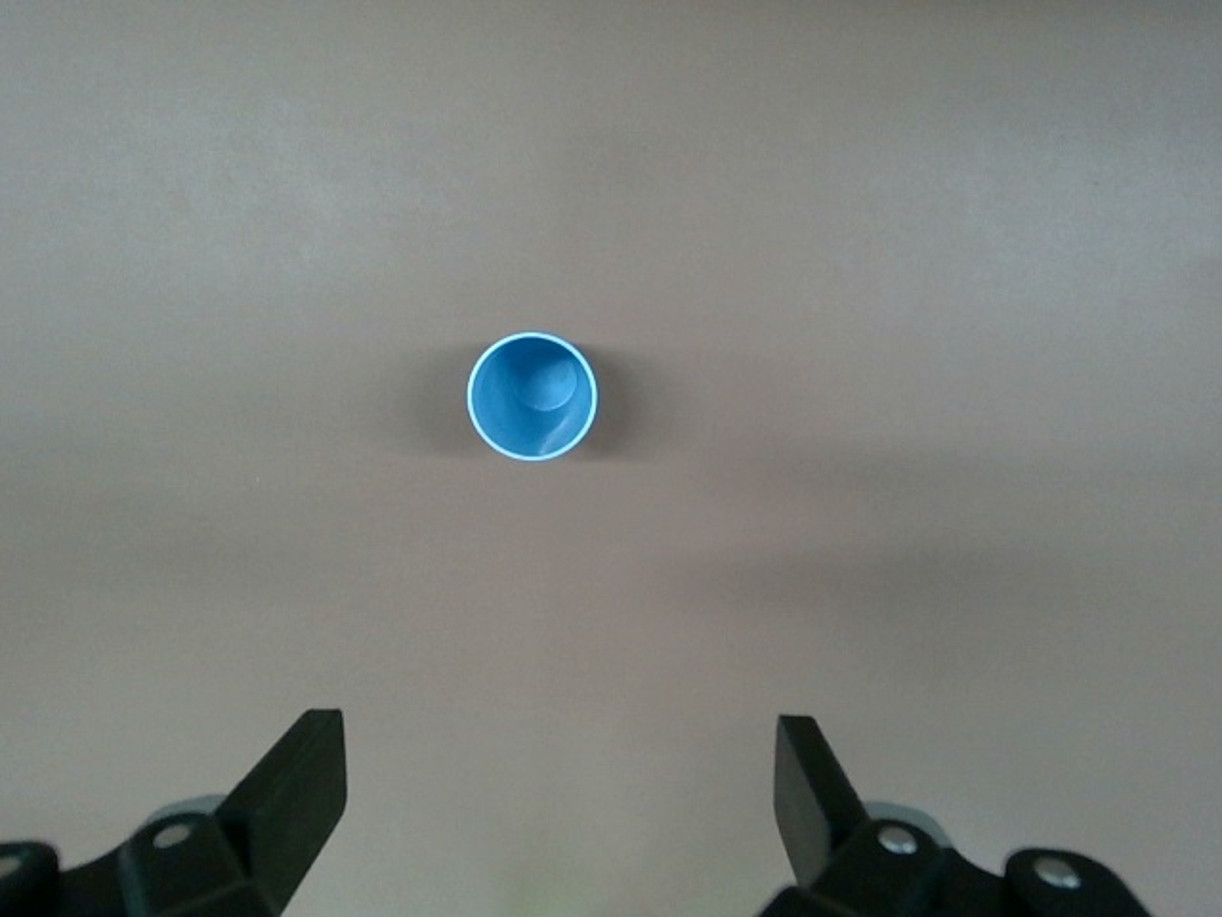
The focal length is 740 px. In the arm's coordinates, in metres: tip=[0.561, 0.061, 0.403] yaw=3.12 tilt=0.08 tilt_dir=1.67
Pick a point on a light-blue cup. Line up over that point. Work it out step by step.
Light-blue cup: at (531, 390)
Where the gripper would land: (590, 438)
Gap right in the image ≈ -0.043 m
Gap up in the image ≈ 0.036 m
Image right, in the arm's axes = (cos(yaw), sin(yaw)) = (cos(3.12), sin(3.12)) = (-1.000, 0.022)
Image up, in the arm's axes = (-sin(yaw), cos(yaw)) = (-0.022, -1.000)
Move = gap right × image right + gap up × image up = -0.043 × (-1.000, 0.022) + 0.036 × (-0.022, -1.000) = (0.042, -0.037) m
Target = tip + move = (0.561, 0.061) + (0.042, -0.037) = (0.603, 0.024) m
Length of the move = √(0.042² + (-0.037)²) = 0.056 m
Lined up before moving (within 0.02 m)? 0.056 ≥ 0.02, so no
